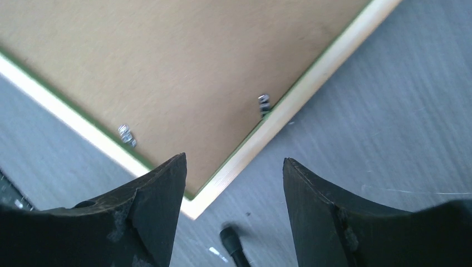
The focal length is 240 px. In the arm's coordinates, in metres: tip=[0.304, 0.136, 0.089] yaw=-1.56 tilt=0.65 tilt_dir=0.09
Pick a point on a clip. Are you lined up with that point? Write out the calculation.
Clip: pixel (264, 104)
Where the gripper would land if it went straight down: (239, 133)
Error right in the image ≈ 0.022 m
Error up in the image ≈ 0.027 m
Image right, in the arm's axes = (cos(yaw), sin(yaw)) = (cos(-1.56), sin(-1.56)) = (0.011, -1.000)
Image up, in the arm's axes = (-sin(yaw), cos(yaw)) = (1.000, 0.011)
Move = error right × image right + error up × image up = 0.022 × (0.011, -1.000) + 0.027 × (1.000, 0.011) = (0.027, -0.022) m
Target = tip + move = (0.304, 0.136) + (0.027, -0.022) = (0.331, 0.114) m
Distance to move = √(0.027² + (-0.022)²) = 0.035 m
Lined up (within 0.02 m)? 0.035 ≥ 0.02, so no
